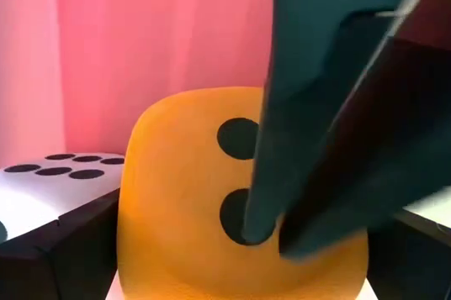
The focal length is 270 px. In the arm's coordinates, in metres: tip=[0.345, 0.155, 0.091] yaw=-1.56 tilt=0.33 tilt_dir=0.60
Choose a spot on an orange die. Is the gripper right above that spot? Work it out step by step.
Orange die: pixel (188, 207)
Spot straight below the gripper: (232, 198)
Error right in the picture ≈ -0.010 m
Error up in the picture ≈ 0.005 m (as if seen from straight overhead; perspective puts the point's pixel below the landing spot)
Picture right, in the arm's axes = (cos(yaw), sin(yaw)) = (cos(-1.56), sin(-1.56)) = (0.011, -1.000)
Picture up, in the arm's axes = (-sin(yaw), cos(yaw)) = (1.000, 0.011)
Move = error right × picture right + error up × picture up = -0.010 × (0.011, -1.000) + 0.005 × (1.000, 0.011) = (0.005, 0.010) m
Target = tip + move = (0.345, 0.155) + (0.005, 0.010) = (0.350, 0.165) m
Length of the move = √(0.005² + 0.010²) = 0.011 m
Lined up (within 0.02 m)? 0.011 < 0.02, so yes
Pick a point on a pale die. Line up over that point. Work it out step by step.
Pale die: pixel (46, 186)
Spot straight below the gripper: (232, 198)
Error right in the picture ≈ -0.089 m
Error up in the picture ≈ 0.001 m
Picture right, in the arm's axes = (cos(yaw), sin(yaw)) = (cos(-1.56), sin(-1.56)) = (0.011, -1.000)
Picture up, in the arm's axes = (-sin(yaw), cos(yaw)) = (1.000, 0.011)
Move = error right × picture right + error up × picture up = -0.089 × (0.011, -1.000) + 0.001 × (1.000, 0.011) = (0.000, 0.089) m
Target = tip + move = (0.345, 0.155) + (0.000, 0.089) = (0.345, 0.244) m
Length of the move = √(0.000² + 0.089²) = 0.089 m
Lined up already (within 0.02 m)? 0.089 ≥ 0.02, so no
